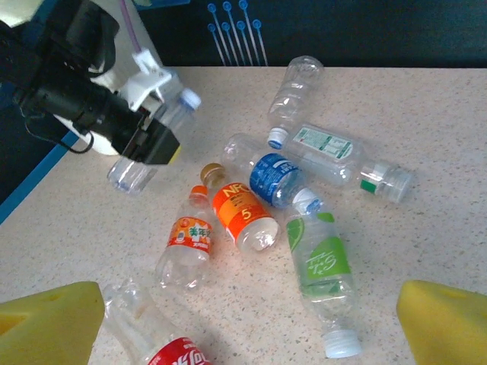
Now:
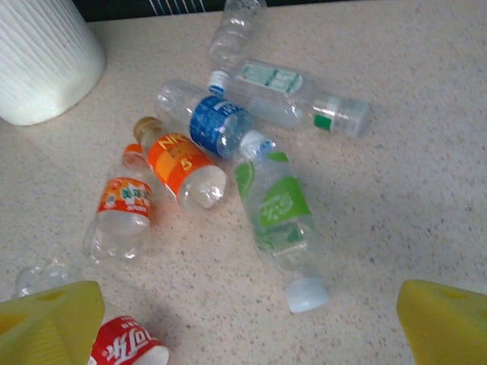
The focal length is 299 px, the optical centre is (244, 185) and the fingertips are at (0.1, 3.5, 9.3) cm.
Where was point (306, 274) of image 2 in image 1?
[342, 325]
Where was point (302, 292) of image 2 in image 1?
[338, 342]
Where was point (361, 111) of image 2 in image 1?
[405, 181]
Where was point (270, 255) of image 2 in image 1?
[311, 302]
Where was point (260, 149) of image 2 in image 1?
[310, 207]
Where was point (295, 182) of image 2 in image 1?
[339, 242]
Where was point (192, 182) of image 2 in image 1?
[250, 230]
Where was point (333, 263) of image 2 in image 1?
[368, 317]
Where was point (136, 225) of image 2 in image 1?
[198, 259]
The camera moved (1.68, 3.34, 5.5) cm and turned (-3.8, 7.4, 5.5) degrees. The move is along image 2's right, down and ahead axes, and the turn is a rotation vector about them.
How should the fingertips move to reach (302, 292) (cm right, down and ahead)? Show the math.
In image 1: (338, 342)
Lens distortion: small
Without the rotation = (338, 342) rotated by (3.8, -7.4, -5.5) degrees = (307, 306)
Disparity in y = 306 − 292 = 14 px
Pixels from centre = 306 − 185 = 121 px
Depth = (focal length × move down − pixels from centre × move ahead) ÷ disparity = (299 × 3.34 − 121 × 5.5) ÷ 14 = (998.66 − 665.5) ÷ 14 = 333.16 ÷ 14 = 23.8 cm
Right of the camera = (x − centre x) × depth ÷ focal length = (302 − 244) × 23.8 ÷ 299 = 4.6 cm
Down from the camera = (y − centre y) × depth ÷ focal length = (292 − 185) × 23.8 ÷ 299 = 8.5 cm
Offset = (right, down, depth) − fingertips = (4.6, 8.5, 23.8) − (0.1, 3.5, 9.3) = (4.5, 5.0, 14.5) cm
Between the fingers? no
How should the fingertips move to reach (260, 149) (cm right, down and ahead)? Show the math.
In image 1: (310, 207)
Lens distortion: small
Without the rotation = (310, 207) rotated by (3.8, -7.4, -5.5) degrees = (271, 182)
Disparity in y = 182 − 149 = 33 px
Pixels from centre = 182 − 185 = -3 px
Depth = (focal length × move down − pixels from centre × move ahead) ÷ disparity = (299 × 3.34 − (-3) × 5.5) ÷ 33 = (998.66 − (-16.5)) ÷ 33 = 1015.16 ÷ 33 = 30.8 cm
Right of the camera = (x − centre x) × depth ÷ focal length = (260 − 244) × 30.8 ÷ 299 = 1.6 cm
Down from the camera = (y − centre y) × depth ÷ focal length = (149 − 185) × 30.8 ÷ 299 = -3.7 cm
Offset = (right, down, depth) − fingertips = (1.6, -3.7, 30.8) − (0.1, 3.5, 9.3) = (1.5, -7.2, 21.5) cm
Between the fingers? no
